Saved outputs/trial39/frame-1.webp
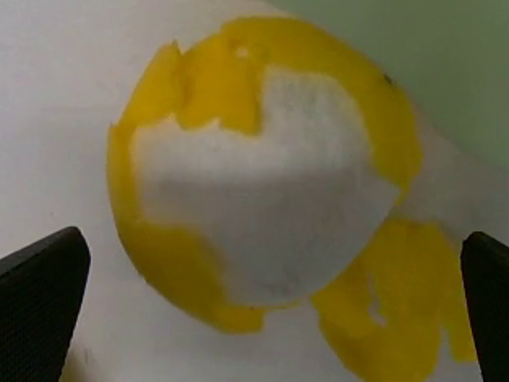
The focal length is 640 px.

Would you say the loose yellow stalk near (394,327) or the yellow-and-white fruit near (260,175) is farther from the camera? the loose yellow stalk
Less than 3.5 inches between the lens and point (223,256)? no
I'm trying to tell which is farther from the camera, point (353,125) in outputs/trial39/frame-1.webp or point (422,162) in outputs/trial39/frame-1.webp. point (422,162) in outputs/trial39/frame-1.webp
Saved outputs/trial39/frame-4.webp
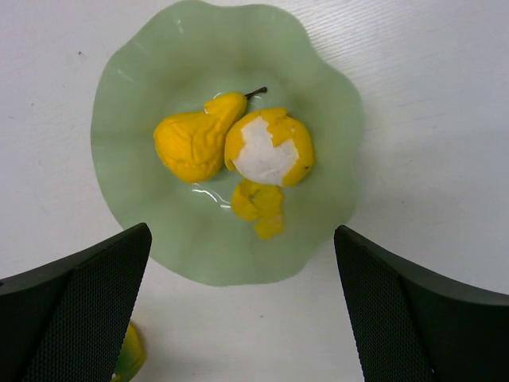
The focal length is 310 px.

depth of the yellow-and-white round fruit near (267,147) 9.3 inches
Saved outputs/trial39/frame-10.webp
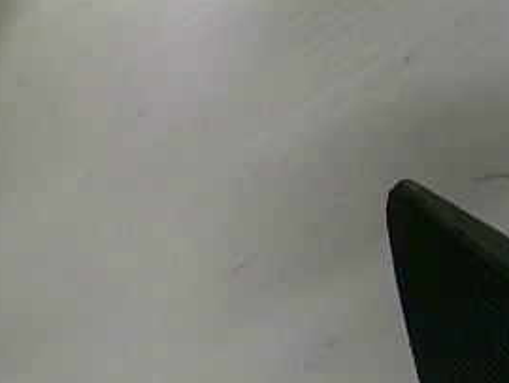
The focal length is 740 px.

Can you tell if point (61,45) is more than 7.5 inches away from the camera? yes
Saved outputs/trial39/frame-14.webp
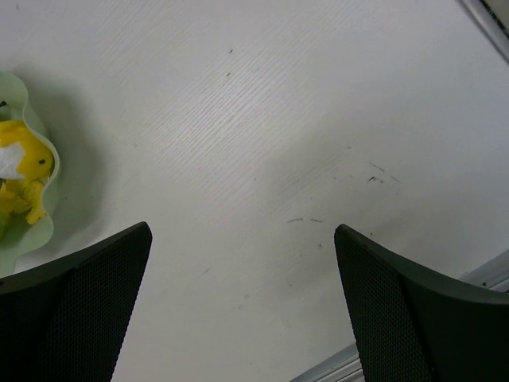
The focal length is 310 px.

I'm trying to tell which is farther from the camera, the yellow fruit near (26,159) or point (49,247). point (49,247)
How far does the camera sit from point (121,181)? 13.7 inches
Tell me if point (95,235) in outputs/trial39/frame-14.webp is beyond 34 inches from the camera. no
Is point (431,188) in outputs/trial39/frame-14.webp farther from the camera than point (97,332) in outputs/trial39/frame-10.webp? no
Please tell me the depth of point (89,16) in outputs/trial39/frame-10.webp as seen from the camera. 11.8 inches
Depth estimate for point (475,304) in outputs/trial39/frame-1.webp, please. 5.5 inches
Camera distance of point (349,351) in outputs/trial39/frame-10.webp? 13.1 inches
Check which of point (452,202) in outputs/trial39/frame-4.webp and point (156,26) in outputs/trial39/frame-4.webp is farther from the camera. point (452,202) in outputs/trial39/frame-4.webp
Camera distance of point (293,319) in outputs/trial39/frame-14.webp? 13.1 inches
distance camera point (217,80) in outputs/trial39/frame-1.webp 4.7 inches
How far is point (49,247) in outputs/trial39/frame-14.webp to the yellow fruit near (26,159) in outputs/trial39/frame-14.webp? 4.8 inches
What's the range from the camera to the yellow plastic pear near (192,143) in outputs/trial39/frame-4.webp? 9.6 inches
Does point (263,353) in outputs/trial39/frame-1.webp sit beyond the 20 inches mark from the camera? no
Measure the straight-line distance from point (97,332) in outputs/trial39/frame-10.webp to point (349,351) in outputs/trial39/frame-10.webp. 4.6 inches
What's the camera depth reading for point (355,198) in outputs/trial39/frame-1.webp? 4.8 inches
